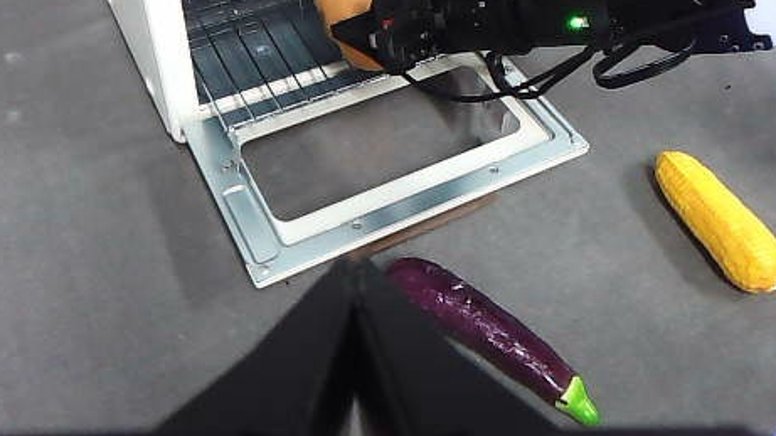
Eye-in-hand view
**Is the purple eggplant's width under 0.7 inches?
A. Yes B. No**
B

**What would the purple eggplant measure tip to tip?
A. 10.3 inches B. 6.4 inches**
B

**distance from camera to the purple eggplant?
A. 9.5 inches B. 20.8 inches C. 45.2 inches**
B

